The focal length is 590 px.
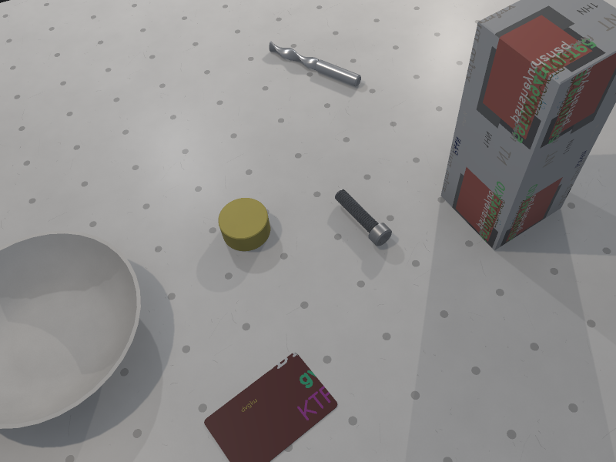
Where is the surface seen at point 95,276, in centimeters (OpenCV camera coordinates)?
(-17.8, 3.8, 49.4)

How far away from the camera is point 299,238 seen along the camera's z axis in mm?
516

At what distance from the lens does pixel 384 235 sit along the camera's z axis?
1.623 ft

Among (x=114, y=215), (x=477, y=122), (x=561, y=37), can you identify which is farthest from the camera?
(x=114, y=215)

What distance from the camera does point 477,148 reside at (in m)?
0.445

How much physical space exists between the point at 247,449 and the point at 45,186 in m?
0.322

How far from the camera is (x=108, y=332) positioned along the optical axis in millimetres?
474

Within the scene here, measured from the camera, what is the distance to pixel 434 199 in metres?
0.529

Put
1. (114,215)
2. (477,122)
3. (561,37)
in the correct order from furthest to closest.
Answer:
(114,215), (477,122), (561,37)

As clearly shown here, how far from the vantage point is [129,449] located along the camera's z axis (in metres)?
0.428

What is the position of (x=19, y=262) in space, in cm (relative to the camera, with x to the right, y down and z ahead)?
(-24.1, 2.7, 49.3)

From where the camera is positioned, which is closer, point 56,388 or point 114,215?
point 56,388

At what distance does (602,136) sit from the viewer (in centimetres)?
55.6

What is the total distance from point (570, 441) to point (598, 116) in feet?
0.745

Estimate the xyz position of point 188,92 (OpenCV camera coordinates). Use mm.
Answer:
(-127, -147, 624)

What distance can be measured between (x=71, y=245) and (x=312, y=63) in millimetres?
306

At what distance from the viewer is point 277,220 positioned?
1.732 ft

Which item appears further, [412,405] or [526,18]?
[412,405]

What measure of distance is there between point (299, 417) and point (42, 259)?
0.254m

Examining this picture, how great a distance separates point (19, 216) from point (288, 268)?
26.0 cm

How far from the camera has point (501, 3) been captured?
26.38 inches

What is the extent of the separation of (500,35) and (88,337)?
0.376 metres
